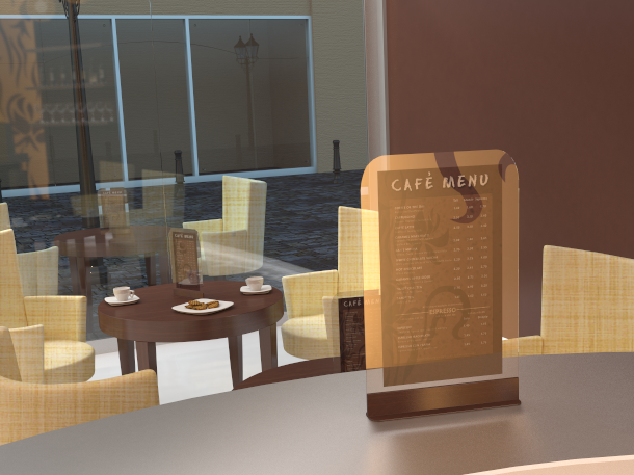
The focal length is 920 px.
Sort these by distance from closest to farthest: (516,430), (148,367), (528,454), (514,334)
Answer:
(528,454)
(516,430)
(514,334)
(148,367)

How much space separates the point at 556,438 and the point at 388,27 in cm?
550

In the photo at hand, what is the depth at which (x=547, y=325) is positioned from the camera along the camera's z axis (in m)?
3.46

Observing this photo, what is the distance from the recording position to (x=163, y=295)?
177 inches

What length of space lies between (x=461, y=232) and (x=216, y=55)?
4.92m

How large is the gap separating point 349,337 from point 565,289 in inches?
40.9

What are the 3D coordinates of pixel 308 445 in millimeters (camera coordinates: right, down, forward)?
(-13, 308, 1352)

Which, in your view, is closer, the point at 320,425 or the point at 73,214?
the point at 320,425

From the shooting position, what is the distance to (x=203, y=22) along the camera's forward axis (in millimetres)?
6071

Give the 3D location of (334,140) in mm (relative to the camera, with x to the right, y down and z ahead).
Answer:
(123, -685, 6588)

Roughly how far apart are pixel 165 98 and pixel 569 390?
190 inches

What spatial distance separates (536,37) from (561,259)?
2046 mm

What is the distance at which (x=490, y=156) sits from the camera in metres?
1.44

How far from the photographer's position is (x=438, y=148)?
6.12 metres

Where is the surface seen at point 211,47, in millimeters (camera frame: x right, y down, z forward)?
(-691, -1245, 6113)

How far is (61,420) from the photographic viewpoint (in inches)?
81.1

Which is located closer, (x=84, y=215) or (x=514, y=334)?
(x=514, y=334)

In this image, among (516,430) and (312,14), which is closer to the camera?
(516,430)

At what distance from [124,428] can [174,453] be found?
15 centimetres

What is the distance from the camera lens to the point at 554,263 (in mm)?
3453

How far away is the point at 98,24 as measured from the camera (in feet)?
19.0

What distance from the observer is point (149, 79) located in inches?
235

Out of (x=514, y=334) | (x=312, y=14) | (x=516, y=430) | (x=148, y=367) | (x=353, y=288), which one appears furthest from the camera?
(x=312, y=14)
